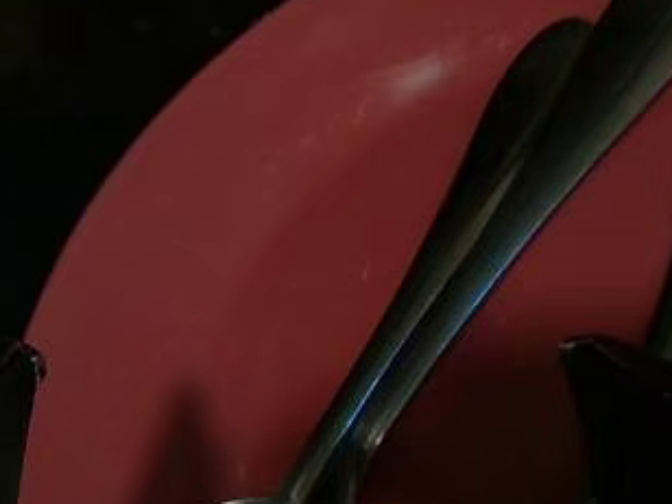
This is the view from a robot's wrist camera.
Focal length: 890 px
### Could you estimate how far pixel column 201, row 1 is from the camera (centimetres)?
around 25.6 centimetres

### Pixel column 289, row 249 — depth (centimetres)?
around 18.1 centimetres

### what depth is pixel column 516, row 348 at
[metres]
around 0.151 metres

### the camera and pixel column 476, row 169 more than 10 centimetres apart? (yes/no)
yes

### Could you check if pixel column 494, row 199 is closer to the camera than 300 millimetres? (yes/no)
yes

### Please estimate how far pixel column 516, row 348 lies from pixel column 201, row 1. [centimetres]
around 15.5 centimetres

